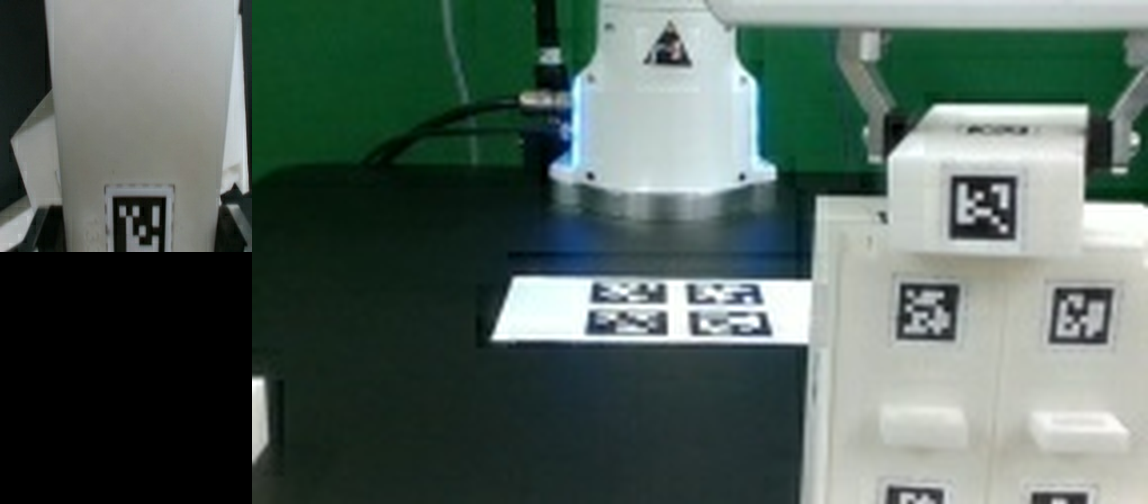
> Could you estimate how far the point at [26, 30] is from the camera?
~210 mm
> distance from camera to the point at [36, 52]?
~214 mm
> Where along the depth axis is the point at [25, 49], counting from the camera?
~213 mm
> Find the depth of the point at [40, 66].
~217 mm
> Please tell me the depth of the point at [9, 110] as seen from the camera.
~225 mm
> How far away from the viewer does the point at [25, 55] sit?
~214 mm
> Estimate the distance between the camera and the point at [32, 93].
~222 mm
